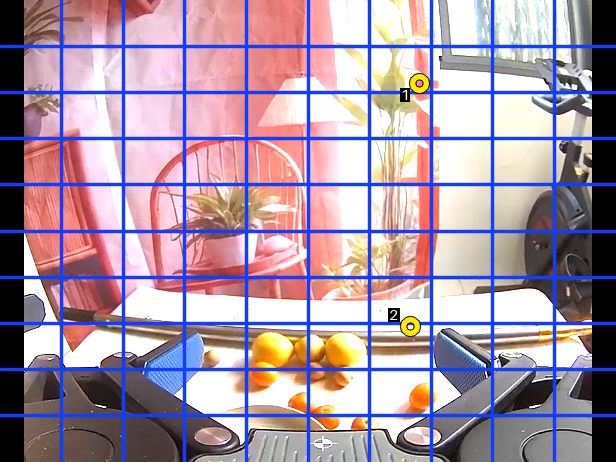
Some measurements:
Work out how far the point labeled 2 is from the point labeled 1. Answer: about 0.761 m
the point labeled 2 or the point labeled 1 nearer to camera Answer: the point labeled 2
